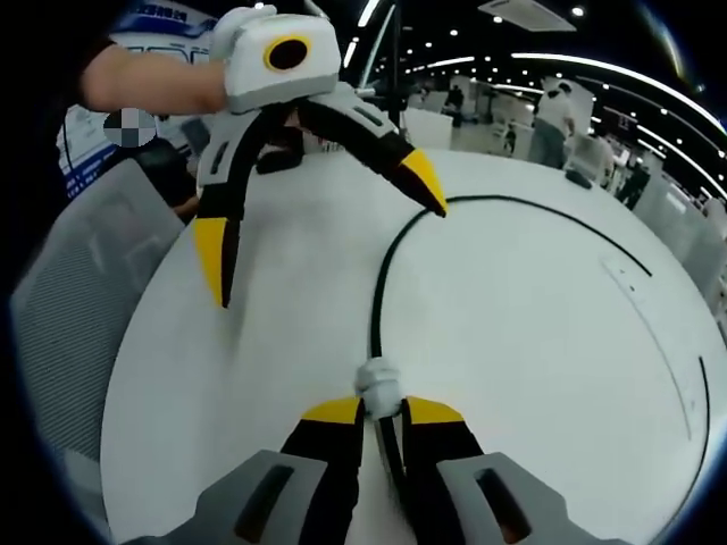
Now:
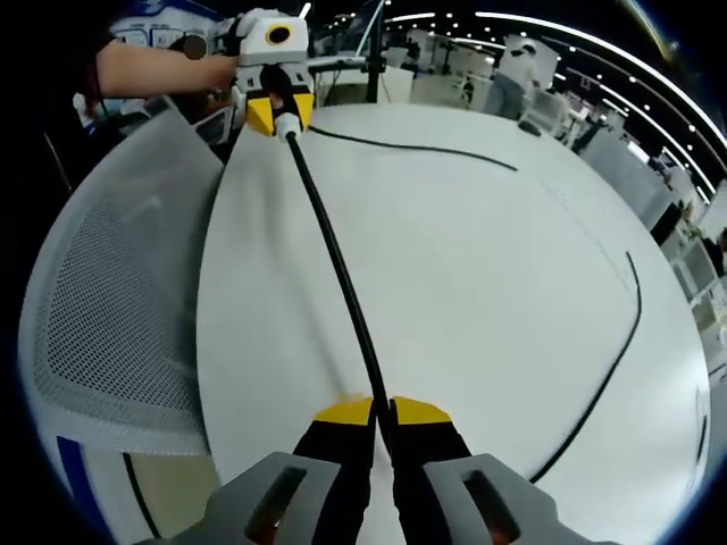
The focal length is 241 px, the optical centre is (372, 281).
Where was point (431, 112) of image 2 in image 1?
[461, 160]
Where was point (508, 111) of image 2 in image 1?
[551, 160]
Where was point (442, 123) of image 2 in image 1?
[473, 174]
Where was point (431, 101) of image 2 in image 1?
[473, 150]
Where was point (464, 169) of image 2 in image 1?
[493, 256]
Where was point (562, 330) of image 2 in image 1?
out of view
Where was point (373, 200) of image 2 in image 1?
[297, 333]
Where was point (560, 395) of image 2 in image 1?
out of view
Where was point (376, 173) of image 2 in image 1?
[332, 268]
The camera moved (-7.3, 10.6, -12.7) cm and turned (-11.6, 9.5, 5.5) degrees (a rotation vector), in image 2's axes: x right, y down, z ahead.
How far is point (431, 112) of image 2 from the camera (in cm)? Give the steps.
In image 1: (461, 160)
Lens distortion: too large to triangulate
Depth ≈ 54.6 cm
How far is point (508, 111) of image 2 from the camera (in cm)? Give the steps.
In image 1: (551, 160)
Lens distortion: too large to triangulate
Depth ≈ 234.6 cm
